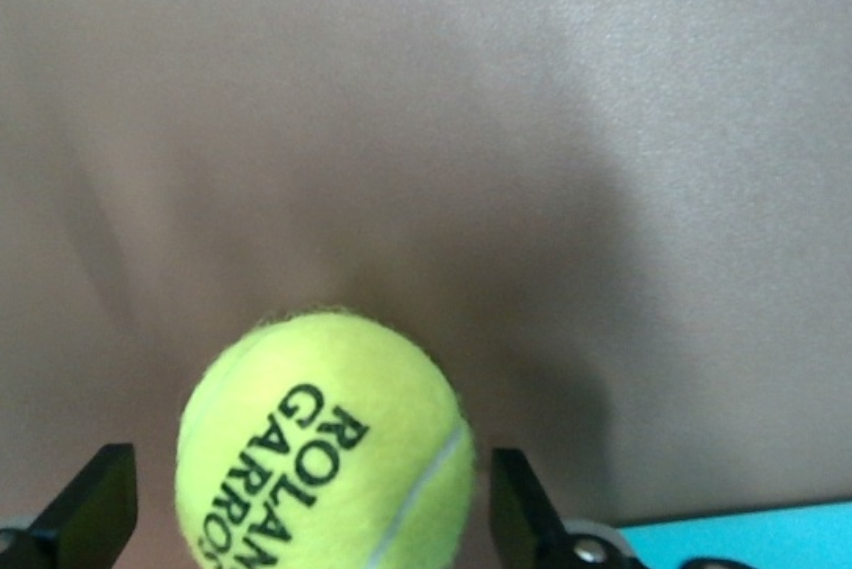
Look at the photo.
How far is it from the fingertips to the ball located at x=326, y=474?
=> 4.6 cm
